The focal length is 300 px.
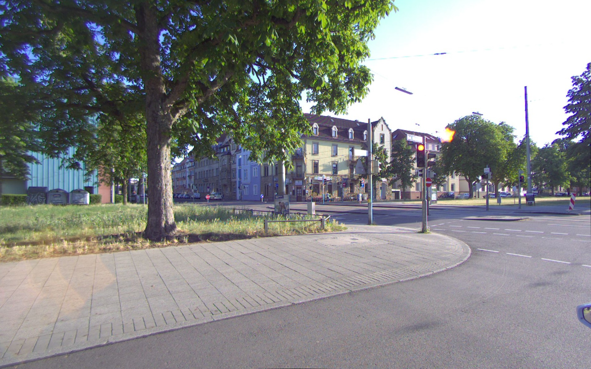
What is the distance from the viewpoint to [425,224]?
43.9 ft

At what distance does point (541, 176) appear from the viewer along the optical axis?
250 ft

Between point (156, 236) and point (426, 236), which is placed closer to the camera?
point (156, 236)

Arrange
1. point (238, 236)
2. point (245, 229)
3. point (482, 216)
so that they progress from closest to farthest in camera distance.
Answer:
point (238, 236), point (245, 229), point (482, 216)

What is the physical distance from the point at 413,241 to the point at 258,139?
6841 millimetres

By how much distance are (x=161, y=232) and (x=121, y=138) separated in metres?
6.51

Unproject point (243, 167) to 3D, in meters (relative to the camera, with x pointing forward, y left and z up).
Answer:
(72.57, 13.05, 4.45)

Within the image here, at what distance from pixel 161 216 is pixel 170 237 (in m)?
0.61

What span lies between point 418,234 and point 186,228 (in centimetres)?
706

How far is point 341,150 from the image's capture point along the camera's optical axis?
60456 mm

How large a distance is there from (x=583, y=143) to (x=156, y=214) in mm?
39353

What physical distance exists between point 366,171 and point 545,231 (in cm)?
688

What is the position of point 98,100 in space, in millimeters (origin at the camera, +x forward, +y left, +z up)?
(9772, 6423, 2671)

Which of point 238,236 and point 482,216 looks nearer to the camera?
point 238,236

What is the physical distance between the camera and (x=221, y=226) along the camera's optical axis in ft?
30.1

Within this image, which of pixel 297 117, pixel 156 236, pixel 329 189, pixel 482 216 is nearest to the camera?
pixel 156 236

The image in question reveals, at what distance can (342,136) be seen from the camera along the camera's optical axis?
200ft

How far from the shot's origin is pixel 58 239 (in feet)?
22.6

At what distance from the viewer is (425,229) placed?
36.3ft

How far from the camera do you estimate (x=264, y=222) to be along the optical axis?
10.6m

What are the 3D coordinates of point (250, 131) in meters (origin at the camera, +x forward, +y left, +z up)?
(12.33, 1.93, 2.18)

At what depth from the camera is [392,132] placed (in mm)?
77884

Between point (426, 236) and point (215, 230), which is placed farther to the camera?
point (426, 236)
